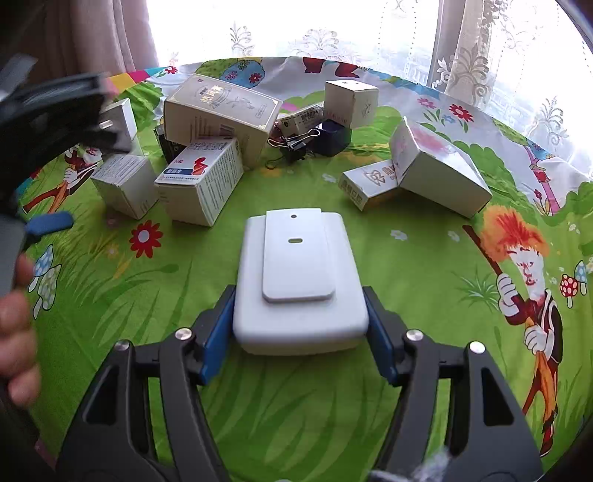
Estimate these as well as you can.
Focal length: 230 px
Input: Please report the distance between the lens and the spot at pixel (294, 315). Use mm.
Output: 90
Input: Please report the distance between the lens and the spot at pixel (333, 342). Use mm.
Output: 87
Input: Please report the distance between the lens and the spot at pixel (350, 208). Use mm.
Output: 171
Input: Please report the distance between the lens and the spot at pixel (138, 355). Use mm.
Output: 62
